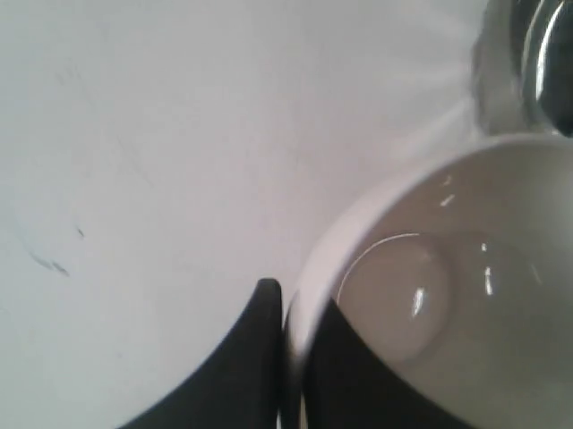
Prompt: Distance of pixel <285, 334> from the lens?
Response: ~9.3 cm

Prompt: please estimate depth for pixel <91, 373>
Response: ~17.7 cm

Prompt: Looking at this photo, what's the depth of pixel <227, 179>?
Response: ~19.1 cm

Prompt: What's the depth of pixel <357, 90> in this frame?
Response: ~20.1 cm

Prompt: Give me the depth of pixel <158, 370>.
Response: ~17.9 cm

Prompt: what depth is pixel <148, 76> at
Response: ~19.0 cm

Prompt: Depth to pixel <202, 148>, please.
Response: ~19.1 cm

